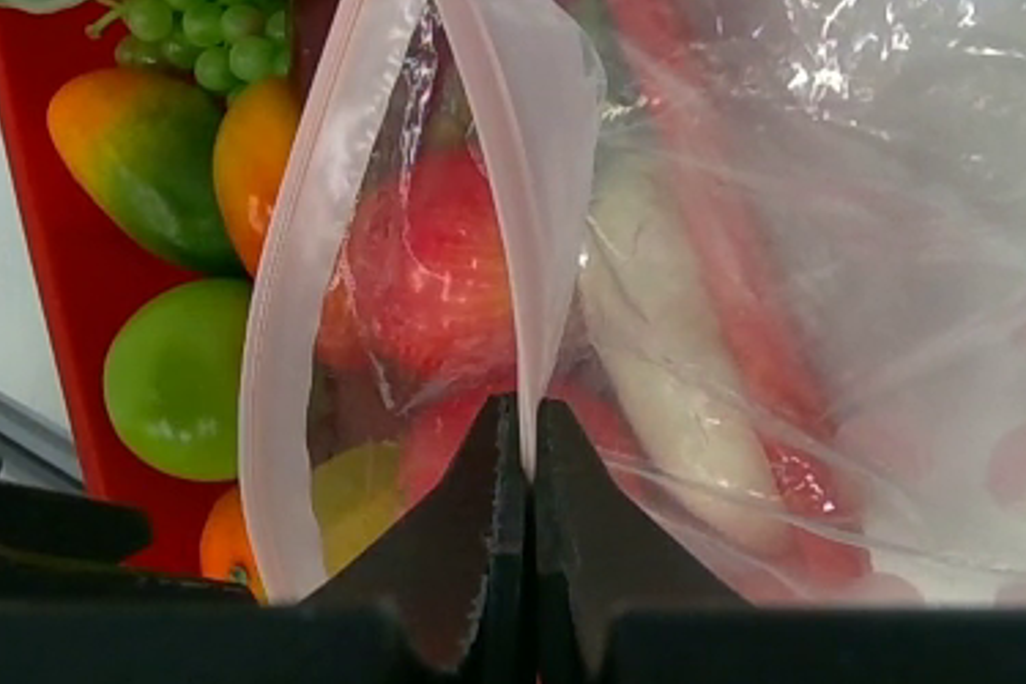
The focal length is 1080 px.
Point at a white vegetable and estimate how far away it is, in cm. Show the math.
Position in the image: (649, 313)
Endpoints: (600, 179), (728, 537)
Size in the image = sqrt((728 - 600)^2 + (537 - 179)^2) = 380 px
True size ≈ 11.3 cm
Distance from the camera = focal length * true size / size in the image = 1080 * 11.3 / 380 = 32.1 cm
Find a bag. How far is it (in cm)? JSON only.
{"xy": [874, 176], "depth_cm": 32.4}
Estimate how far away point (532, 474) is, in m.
0.116
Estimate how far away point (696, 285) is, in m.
0.319
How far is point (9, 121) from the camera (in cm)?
44.9
